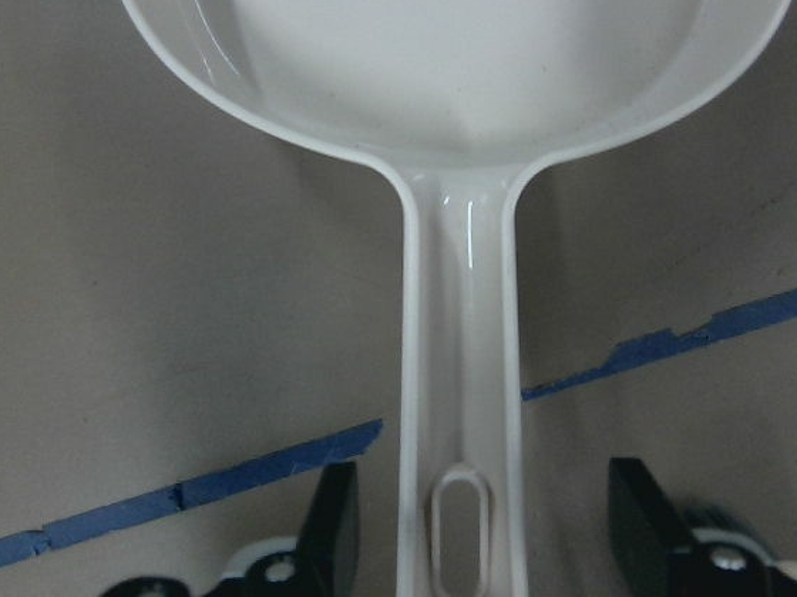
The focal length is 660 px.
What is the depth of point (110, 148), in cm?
24.4
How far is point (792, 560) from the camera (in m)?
0.238
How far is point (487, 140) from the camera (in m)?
0.242
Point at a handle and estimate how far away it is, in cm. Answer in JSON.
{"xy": [460, 337], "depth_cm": 17.5}
